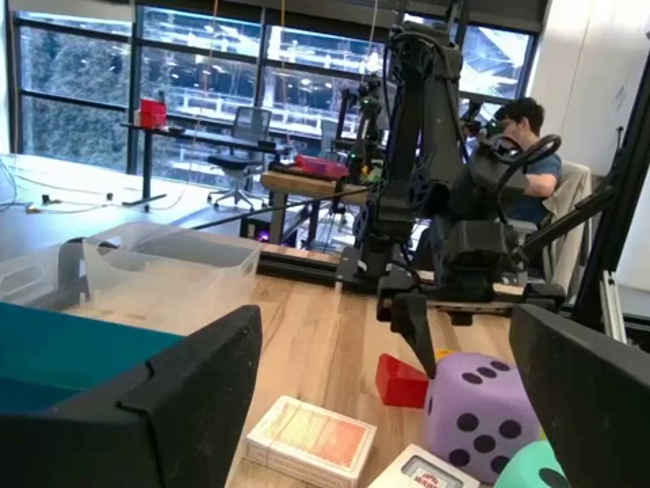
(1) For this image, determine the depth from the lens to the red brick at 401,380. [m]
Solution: 0.430m or so.
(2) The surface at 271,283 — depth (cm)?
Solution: The surface at 271,283 sits about 71.7cm away.
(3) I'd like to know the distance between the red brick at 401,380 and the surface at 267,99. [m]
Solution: It comes to 4.343m.
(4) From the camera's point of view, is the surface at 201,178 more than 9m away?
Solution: Nope.
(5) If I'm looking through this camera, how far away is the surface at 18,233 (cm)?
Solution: The surface at 18,233 sits about 331.0cm away.
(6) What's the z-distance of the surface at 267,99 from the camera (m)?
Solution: I'd estimate 4.427m.
